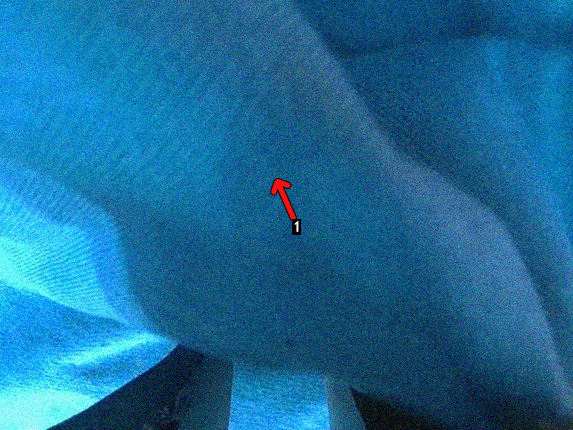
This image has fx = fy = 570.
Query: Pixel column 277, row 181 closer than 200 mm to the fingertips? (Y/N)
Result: Y
